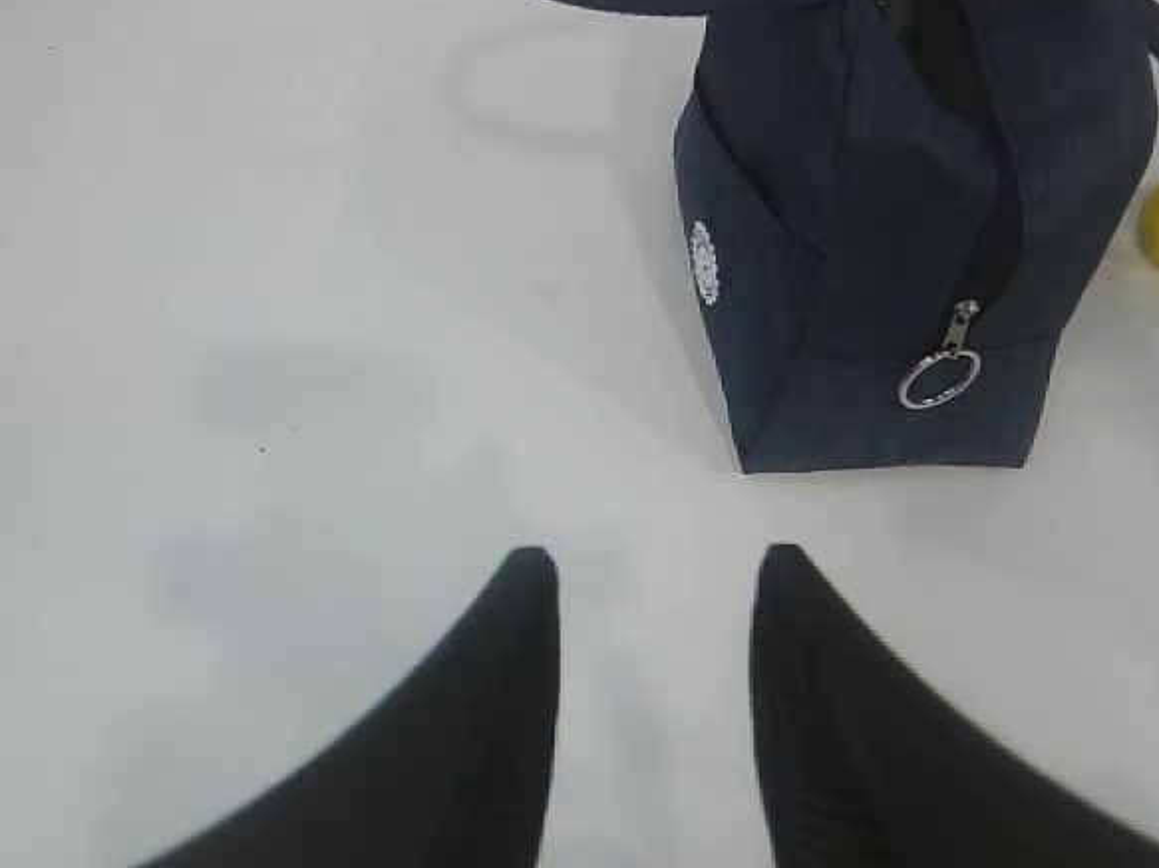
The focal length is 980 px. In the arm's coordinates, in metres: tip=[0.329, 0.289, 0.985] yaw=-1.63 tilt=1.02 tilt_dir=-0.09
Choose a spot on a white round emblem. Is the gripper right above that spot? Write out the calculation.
White round emblem: at (702, 263)
Where the gripper would land: below the picture
Offset right in the picture: about 0.034 m
Offset up in the picture: about 0.233 m
Picture right, in the arm's axes = (cos(yaw), sin(yaw)) = (cos(-1.63), sin(-1.63)) = (-0.059, -0.998)
Picture up, in the arm's axes = (-sin(yaw), cos(yaw)) = (0.998, -0.059)
Move = offset right * picture right + offset up * picture up = 0.034 * (-0.059, -0.998) + 0.233 * (0.998, -0.059) = (0.231, -0.048) m
New position = tip + move = (0.329, 0.289) + (0.231, -0.048) = (0.560, 0.241) m
Distance to move = sqrt(0.231^2 + (-0.048)^2) = 0.236 m
Lined up (within 0.02 m)? 0.236 >= 0.02, so no
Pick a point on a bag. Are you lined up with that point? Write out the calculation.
Bag: at (895, 215)
Where the gripper would land: below the picture
Offset right in the picture: about 0.085 m
Offset up in the picture: about 0.179 m
Picture right, in the arm's axes = (cos(yaw), sin(yaw)) = (cos(-1.63), sin(-1.63)) = (-0.059, -0.998)
Picture up, in the arm's axes = (-sin(yaw), cos(yaw)) = (0.998, -0.059)
Move = offset right * picture right + offset up * picture up = 0.085 * (-0.059, -0.998) + 0.179 * (0.998, -0.059) = (0.174, -0.095) m
New position = tip + move = (0.329, 0.289) + (0.174, -0.095) = (0.503, 0.194) m
Distance to move = sqrt(0.174^2 + (-0.095)^2) = 0.198 m
Lined up (within 0.02 m)? 0.198 >= 0.02, so no
